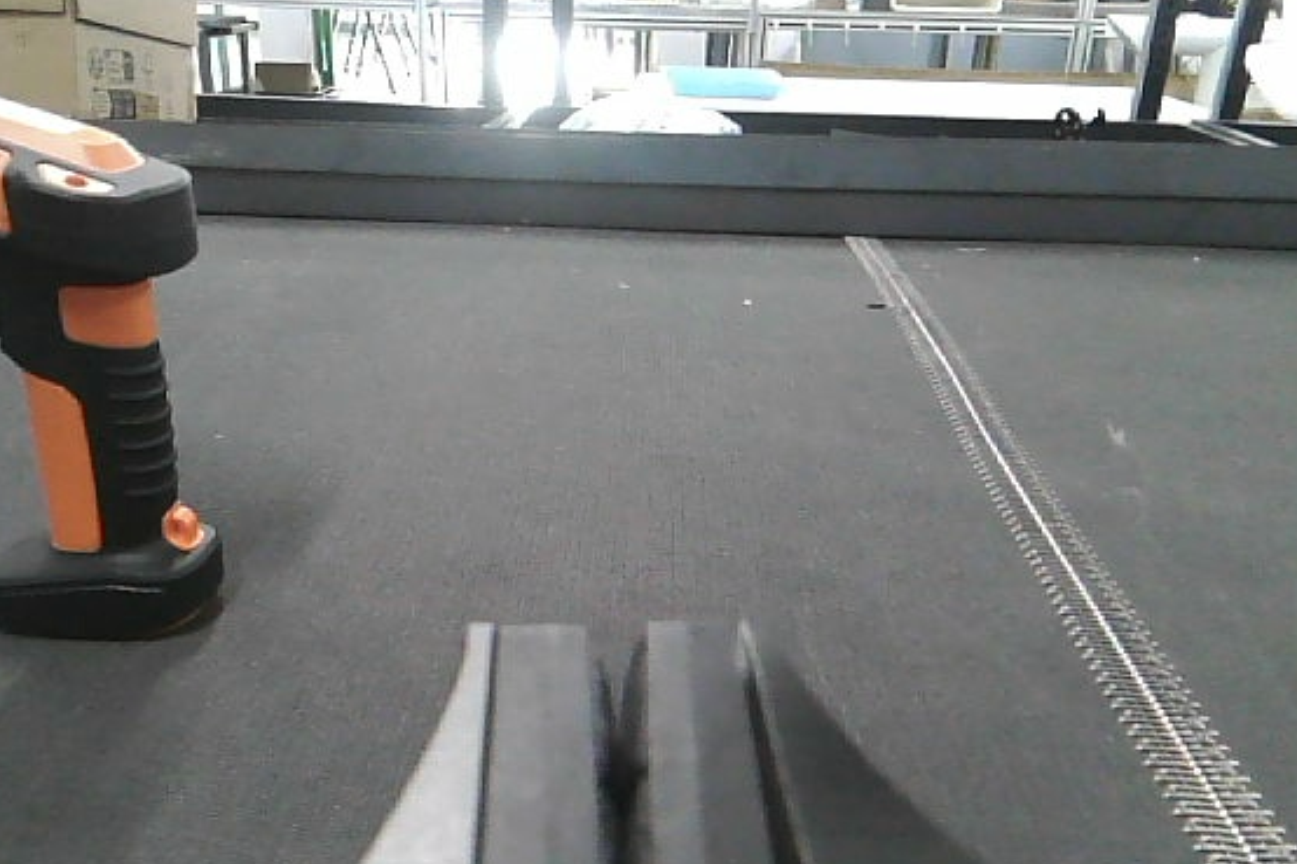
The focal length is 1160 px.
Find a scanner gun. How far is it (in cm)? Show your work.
Position in the image: (92, 382)
Edge pixels: (21, 104), (61, 638)
Apparent size = √((61 − 21)² + (638 − 104)²) = 535 px
True size ≈ 18.0 cm
Depth = focal length × true size / apparent size = 1160 × 18.0 / 535 = 39.0 cm
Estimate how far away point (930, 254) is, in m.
0.917
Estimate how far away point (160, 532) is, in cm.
41.3
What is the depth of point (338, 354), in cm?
69.3
